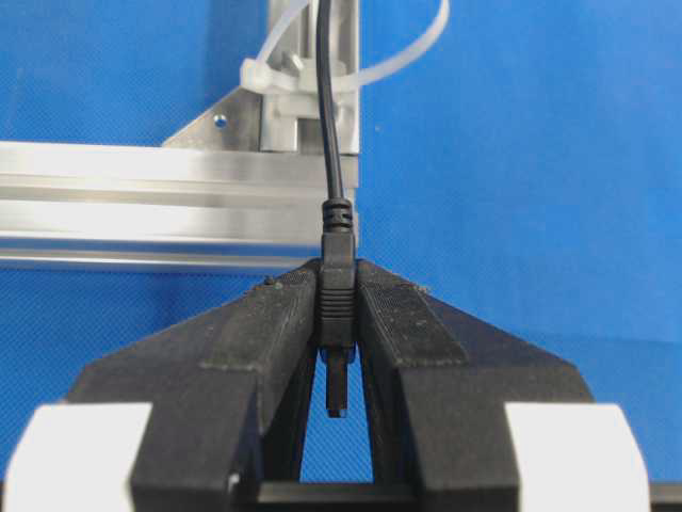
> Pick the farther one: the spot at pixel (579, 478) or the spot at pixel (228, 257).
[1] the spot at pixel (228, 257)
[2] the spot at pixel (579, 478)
1
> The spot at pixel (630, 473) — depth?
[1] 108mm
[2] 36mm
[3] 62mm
3
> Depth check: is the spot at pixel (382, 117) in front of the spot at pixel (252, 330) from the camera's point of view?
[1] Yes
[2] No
2
